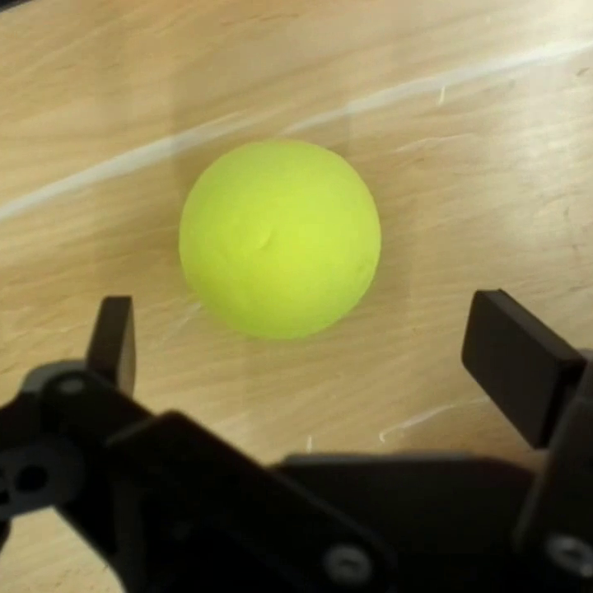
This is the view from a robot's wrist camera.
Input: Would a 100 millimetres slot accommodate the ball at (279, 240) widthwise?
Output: Yes.
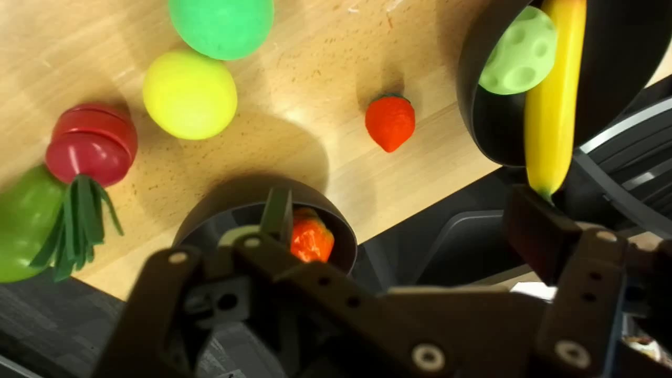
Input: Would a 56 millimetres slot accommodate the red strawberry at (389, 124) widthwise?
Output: Yes.
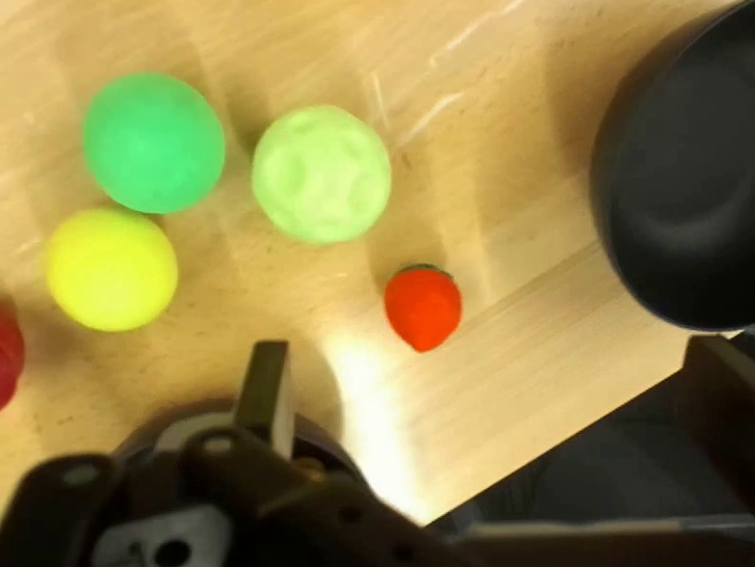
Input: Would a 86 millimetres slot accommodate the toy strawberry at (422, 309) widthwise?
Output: Yes.
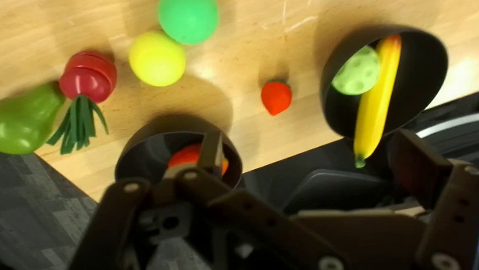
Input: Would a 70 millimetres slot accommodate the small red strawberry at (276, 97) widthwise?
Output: Yes.
